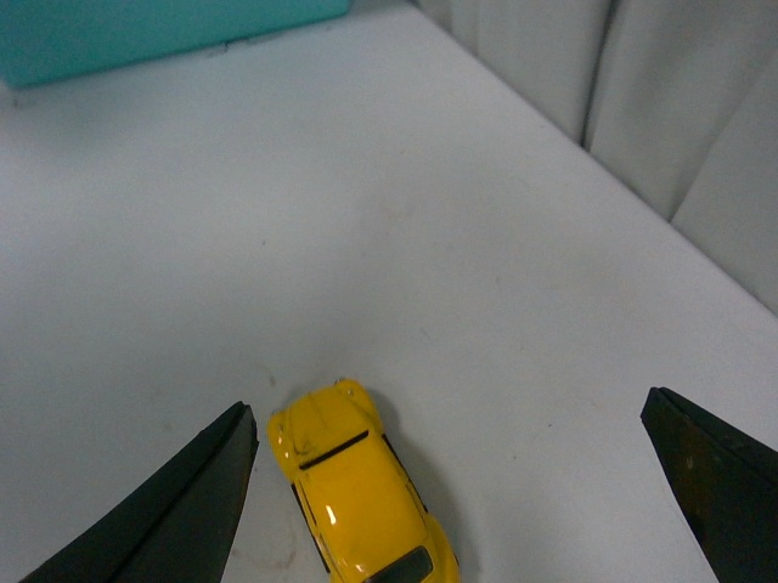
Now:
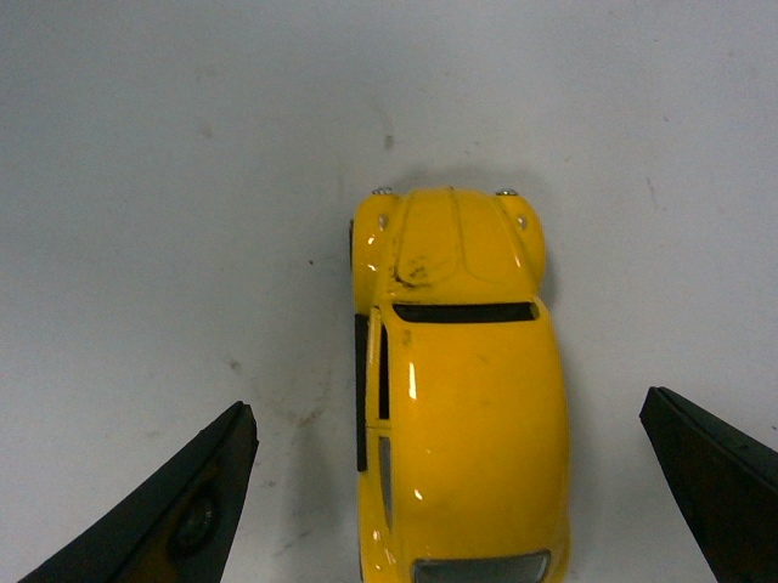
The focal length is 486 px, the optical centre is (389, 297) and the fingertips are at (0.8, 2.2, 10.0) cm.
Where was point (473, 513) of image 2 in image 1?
[373, 547]
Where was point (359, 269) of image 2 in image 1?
[280, 459]
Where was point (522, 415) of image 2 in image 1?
[375, 487]
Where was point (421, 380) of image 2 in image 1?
[323, 495]
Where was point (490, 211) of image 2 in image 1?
[332, 395]
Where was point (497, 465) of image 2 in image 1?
[372, 512]
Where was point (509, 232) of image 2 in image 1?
[346, 400]
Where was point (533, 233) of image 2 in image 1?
[359, 395]
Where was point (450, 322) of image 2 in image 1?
[327, 461]
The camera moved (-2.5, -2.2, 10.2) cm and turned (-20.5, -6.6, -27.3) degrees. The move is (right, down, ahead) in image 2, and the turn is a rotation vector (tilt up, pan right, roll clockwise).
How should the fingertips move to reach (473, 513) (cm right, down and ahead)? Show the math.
Match in image 1: (373, 547)
Lens distortion: small
Corrected for the turn = (373, 547) rotated by (20.5, 6.6, 27.3) degrees = (364, 341)
Disparity in y = 341 - 513 = -172 px
Pixels from centre = 341 - 297 = 44 px
Depth = (focal length * move down - pixels from centre * move ahead) / disparity = (486 * (-2.2) - 44 * 10.2) / (-172) = (-1069.2 - 448.8) / (-172) = -1518 / (-172) = 8.8 cm
Right of the camera = (x - centre x) * depth / focal length = (473 - 389) * 8.8 / 486 = 1.5 cm
Down from the camera = (y - centre y) * depth / focal length = (513 - 297) * 8.8 / 486 = 3.9 cm
Offset = (right, down, depth) - fingertips = (1.5, 3.9, 8.8) - (0.8, 2.2, 10.0) = (0.7, 1.7, -1.2) cm
Between the fingers? yes
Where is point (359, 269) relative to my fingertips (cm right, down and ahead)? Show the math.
Match in image 1: (280, 459)
Lens distortion: small, but there's too little parallax to triangulate reliably
Estimated depth ~ 10.8 cm
Right of the camera = (x - centre x) * depth / focal length = (359 - 389) * 10.8 / 486 = -0.7 cm
Down from the camera = (y - centre y) * depth / focal length = (269 - 297) * 10.8 / 486 = -0.6 cm
Offset = (right, down, depth) - fingertips = (-0.7, -0.6, 10.8) - (0.8, 2.2, 10.0) = (-1.5, -2.8, 0.8) cm
Between the fingers? no
